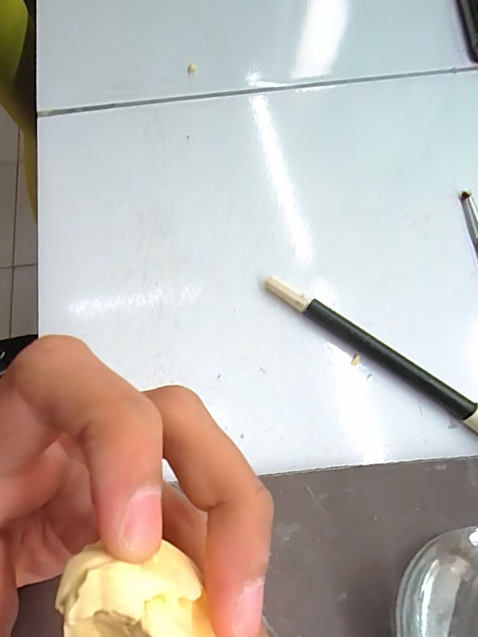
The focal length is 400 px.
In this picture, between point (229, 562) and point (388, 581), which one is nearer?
point (229, 562)

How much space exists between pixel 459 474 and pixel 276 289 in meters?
0.111

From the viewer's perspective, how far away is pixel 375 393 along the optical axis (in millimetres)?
191

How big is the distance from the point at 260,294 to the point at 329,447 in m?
0.080

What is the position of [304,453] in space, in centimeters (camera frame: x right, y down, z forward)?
(2.8, 5.9, 17.4)

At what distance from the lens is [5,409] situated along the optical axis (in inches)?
2.87

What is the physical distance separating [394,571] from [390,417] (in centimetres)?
6.2

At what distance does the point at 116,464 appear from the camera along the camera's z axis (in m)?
0.060

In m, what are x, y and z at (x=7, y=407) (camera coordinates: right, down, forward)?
(-0.045, 0.018, 0.073)

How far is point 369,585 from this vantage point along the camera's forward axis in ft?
0.509

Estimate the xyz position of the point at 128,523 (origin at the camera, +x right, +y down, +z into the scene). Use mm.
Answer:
(-17, 32, 59)

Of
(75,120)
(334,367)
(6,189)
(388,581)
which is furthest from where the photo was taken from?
(6,189)

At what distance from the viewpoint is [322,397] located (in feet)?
0.614

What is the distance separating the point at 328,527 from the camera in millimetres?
161

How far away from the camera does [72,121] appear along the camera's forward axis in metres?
0.252

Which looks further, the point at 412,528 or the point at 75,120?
the point at 75,120

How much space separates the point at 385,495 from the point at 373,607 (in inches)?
1.60

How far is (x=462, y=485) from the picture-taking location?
0.171 m

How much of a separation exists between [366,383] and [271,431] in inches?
2.02

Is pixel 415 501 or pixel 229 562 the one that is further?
pixel 415 501

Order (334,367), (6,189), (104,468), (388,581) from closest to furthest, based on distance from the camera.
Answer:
(104,468) < (388,581) < (334,367) < (6,189)

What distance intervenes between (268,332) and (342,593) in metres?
0.111

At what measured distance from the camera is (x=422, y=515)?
166 millimetres
